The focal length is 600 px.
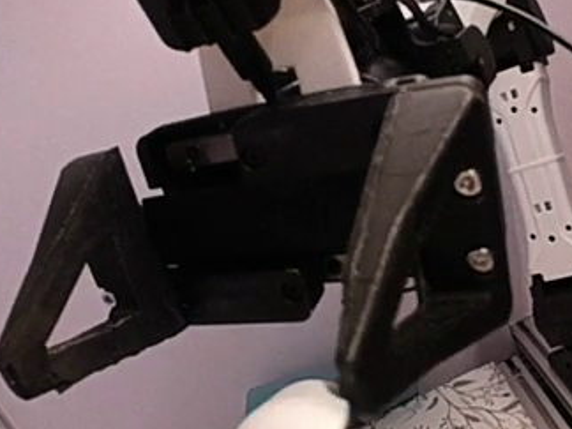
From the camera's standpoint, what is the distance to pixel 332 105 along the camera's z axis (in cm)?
15.8

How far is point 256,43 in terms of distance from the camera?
168mm

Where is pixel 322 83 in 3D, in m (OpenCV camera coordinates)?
(0.011, -0.040, 0.182)

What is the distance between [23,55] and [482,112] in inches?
28.38

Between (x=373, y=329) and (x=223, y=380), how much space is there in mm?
722

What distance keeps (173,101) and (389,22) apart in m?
0.486

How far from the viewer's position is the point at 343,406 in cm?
8.4

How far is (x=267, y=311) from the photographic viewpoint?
0.630 ft

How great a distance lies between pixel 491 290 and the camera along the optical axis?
0.477ft

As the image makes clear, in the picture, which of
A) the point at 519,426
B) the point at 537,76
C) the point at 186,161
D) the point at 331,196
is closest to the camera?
the point at 331,196

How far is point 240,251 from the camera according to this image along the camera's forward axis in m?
0.194

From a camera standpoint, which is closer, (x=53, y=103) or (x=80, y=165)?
(x=80, y=165)

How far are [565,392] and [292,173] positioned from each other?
0.535m

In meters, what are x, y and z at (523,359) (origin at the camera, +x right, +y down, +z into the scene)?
(0.292, 0.178, 0.688)

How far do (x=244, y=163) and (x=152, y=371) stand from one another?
67.8 cm

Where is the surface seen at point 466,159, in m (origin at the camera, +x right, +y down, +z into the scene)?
(0.041, -0.013, 0.132)

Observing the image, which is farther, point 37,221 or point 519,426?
point 37,221

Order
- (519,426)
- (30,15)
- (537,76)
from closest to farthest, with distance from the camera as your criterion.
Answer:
(537,76)
(519,426)
(30,15)

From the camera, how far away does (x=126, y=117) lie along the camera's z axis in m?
0.726

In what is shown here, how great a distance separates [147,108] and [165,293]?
0.563 meters

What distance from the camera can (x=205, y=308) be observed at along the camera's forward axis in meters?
0.201

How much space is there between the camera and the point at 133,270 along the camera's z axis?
0.609 feet

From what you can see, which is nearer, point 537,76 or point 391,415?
point 537,76
